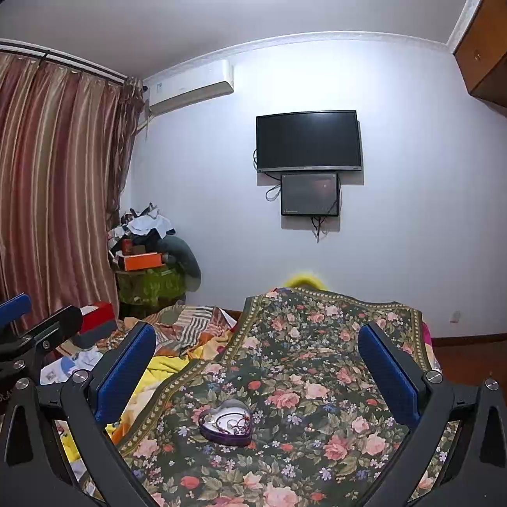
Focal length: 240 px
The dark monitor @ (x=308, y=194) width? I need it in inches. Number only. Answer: 14.8
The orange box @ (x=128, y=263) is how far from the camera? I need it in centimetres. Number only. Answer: 149.1
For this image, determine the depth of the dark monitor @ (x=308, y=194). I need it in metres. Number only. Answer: 1.471
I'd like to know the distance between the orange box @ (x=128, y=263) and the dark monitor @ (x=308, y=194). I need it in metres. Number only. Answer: 1.278
